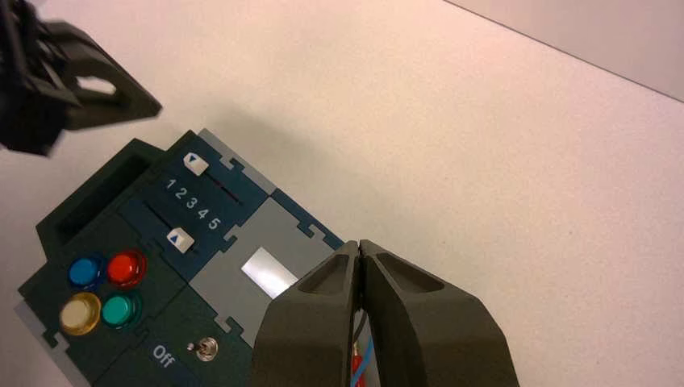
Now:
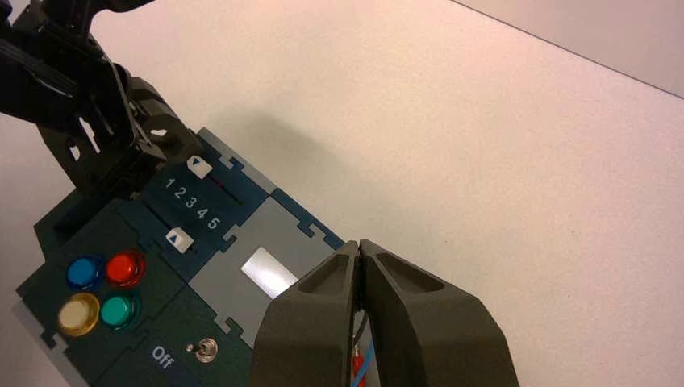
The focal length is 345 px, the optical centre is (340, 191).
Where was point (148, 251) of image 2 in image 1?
[149, 251]
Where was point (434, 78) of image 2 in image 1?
[433, 79]
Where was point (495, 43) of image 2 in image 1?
[494, 45]
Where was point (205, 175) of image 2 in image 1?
[201, 172]
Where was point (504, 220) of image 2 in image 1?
[503, 221]
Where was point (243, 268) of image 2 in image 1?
[244, 268]
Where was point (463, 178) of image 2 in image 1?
[462, 179]
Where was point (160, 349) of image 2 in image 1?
[161, 348]
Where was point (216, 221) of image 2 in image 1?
[217, 221]
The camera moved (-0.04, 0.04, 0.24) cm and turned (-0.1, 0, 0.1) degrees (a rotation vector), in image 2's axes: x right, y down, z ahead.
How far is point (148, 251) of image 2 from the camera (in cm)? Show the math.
Match in image 1: (149, 251)
Lens distortion: small
Without the rotation = (149, 251) rotated by (0.1, 0, -0.1) degrees = (149, 251)
Disparity in x = 149 − 148 = 1 px, too small to triangulate
Depth by eye ≈ 28.8 cm
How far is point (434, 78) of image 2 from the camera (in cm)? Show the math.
Match in image 1: (433, 79)
Lens distortion: small
Without the rotation = (433, 79) rotated by (0.1, 0, -0.1) degrees = (433, 78)
Disparity in x = 433 − 434 = -1 px, too small to triangulate
Depth by eye ≈ 43.7 cm
